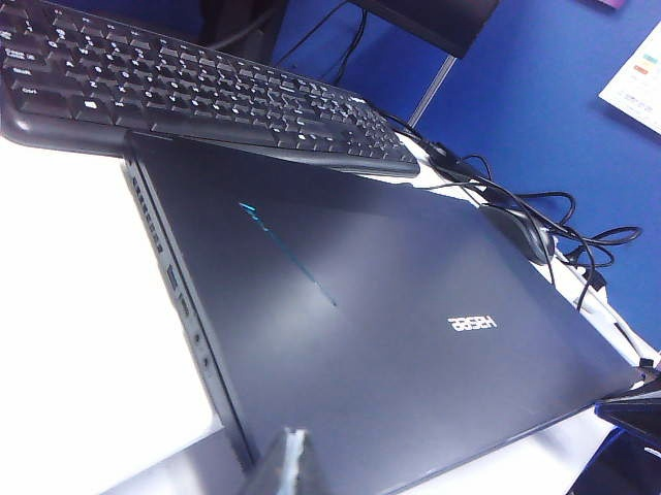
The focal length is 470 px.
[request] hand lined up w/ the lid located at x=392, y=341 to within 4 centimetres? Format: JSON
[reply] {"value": false}
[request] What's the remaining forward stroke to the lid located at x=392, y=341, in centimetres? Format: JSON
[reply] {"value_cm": 13.9}
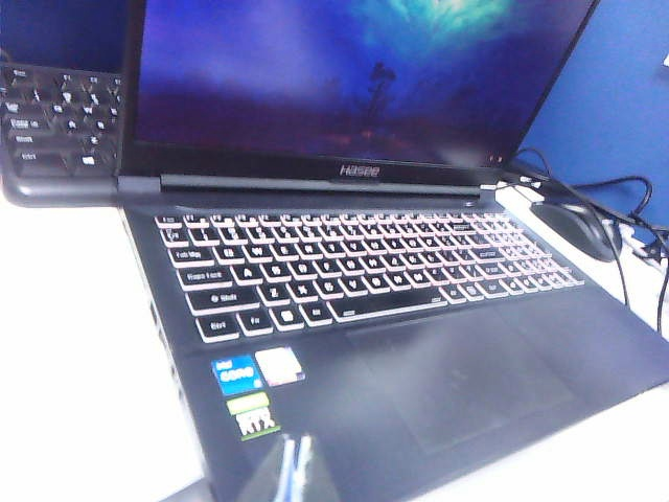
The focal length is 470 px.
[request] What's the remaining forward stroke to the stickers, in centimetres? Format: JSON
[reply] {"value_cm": 9.5}
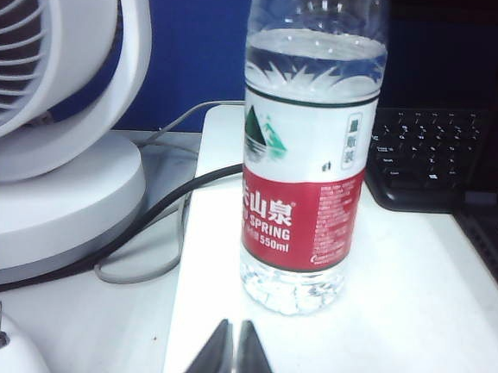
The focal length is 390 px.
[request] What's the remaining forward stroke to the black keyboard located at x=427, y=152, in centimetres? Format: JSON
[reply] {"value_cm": 26.3}
